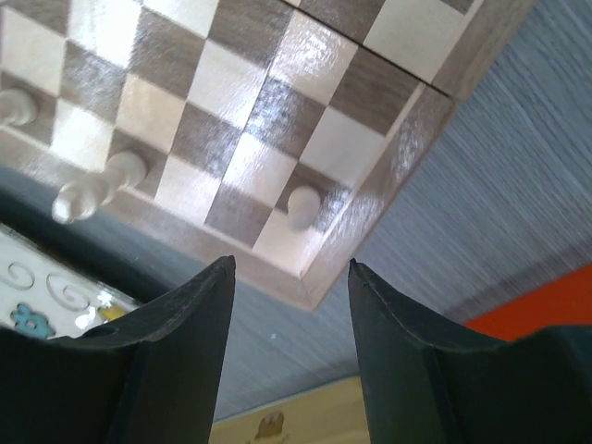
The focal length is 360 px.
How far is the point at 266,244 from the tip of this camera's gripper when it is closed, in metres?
0.06

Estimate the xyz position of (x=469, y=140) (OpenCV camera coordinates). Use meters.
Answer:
(0.090, -0.043, 0.188)

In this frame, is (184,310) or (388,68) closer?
(184,310)

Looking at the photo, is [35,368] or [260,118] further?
[260,118]

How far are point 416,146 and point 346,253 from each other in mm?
68

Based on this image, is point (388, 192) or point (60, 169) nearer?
point (388, 192)

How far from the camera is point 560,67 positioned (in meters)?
0.17

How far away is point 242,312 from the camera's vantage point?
10.34 inches

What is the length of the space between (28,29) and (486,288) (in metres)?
0.28

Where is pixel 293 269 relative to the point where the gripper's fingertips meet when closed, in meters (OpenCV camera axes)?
(0.001, 0.010, 0.061)

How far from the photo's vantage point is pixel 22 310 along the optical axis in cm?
27.7

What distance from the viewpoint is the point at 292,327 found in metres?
0.26

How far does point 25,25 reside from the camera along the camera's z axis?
167mm

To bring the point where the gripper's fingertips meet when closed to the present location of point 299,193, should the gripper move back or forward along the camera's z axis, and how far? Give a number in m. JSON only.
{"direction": "forward", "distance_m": 0.038}

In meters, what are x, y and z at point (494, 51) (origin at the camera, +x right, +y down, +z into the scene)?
(0.081, -0.070, 0.147)

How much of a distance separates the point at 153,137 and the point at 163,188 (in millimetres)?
28

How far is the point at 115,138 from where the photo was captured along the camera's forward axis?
0.614 ft

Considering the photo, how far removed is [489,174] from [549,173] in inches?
1.20

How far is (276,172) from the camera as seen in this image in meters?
0.18

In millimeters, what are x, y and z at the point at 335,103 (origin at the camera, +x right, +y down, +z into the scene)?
(17, -54, 165)

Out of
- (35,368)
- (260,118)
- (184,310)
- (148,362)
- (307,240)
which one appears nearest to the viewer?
(35,368)

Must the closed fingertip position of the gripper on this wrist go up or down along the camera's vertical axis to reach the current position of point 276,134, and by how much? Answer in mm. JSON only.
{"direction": "up", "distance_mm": 60}

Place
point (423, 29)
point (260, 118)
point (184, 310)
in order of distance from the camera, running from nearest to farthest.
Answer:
point (184, 310), point (423, 29), point (260, 118)

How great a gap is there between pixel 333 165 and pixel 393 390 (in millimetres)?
117

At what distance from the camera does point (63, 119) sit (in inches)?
7.32

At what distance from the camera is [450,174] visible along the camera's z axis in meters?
0.20

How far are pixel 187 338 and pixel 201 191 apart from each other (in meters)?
0.12
